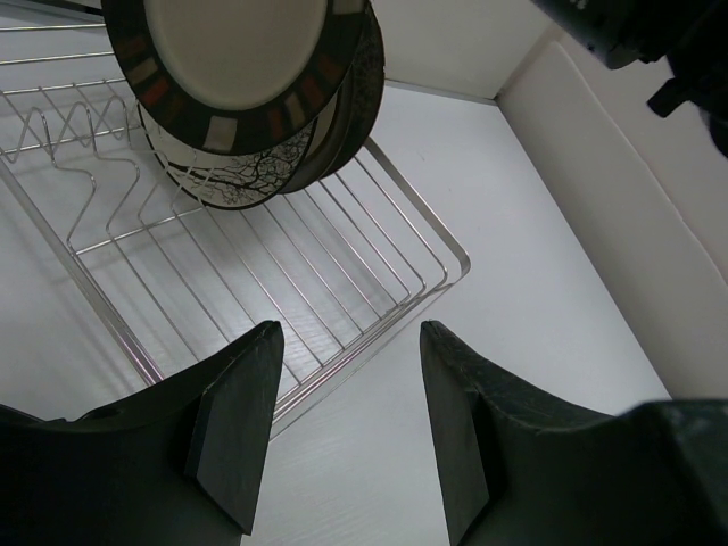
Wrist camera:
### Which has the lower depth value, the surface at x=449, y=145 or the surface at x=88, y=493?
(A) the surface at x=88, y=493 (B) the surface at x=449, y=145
A

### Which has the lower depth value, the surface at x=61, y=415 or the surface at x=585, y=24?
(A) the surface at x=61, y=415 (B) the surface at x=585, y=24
B

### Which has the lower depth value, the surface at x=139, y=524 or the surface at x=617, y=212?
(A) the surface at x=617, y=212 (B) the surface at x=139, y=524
B

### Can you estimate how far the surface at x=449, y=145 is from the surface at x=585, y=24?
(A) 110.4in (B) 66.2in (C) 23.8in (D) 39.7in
C

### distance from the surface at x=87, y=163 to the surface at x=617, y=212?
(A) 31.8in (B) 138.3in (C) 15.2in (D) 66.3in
A

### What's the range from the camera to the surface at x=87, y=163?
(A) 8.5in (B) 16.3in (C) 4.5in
B

